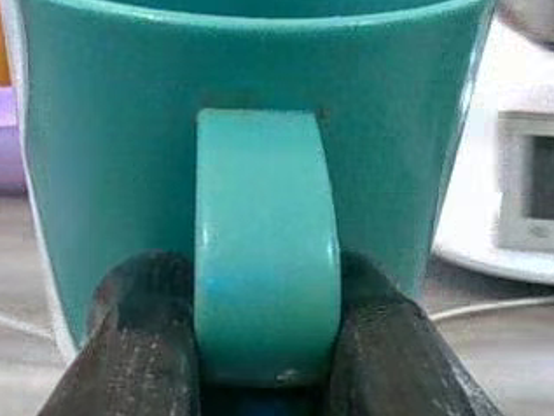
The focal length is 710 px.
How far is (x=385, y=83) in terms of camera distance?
0.093 metres

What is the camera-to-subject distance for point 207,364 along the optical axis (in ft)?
0.234

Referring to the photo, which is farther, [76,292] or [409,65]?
[76,292]

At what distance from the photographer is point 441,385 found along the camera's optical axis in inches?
2.57

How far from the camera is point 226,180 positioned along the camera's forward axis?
0.253 feet

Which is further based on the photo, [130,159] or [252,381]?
[130,159]

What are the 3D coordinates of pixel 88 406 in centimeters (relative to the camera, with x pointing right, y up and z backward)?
(-1.7, -1.7, -6.1)

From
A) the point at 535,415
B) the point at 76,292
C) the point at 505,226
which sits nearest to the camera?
the point at 76,292

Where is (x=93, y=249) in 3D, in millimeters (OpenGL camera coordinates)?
(-29, -6, -112)

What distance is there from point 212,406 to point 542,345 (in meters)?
0.318

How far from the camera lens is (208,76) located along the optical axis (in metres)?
0.086

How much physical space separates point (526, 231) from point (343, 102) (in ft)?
1.090

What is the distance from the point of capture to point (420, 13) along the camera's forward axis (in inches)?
3.62

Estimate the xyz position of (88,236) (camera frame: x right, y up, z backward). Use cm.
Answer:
(-3.0, -0.4, -11.1)

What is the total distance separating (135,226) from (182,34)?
0.108 ft

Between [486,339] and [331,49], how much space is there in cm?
30.3

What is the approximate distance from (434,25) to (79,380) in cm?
6.2

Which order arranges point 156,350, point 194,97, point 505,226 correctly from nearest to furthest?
1. point 156,350
2. point 194,97
3. point 505,226

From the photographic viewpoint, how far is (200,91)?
0.285 feet

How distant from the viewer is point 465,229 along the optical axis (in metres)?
0.402

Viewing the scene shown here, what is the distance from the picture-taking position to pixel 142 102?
90mm

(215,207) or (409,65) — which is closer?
(215,207)
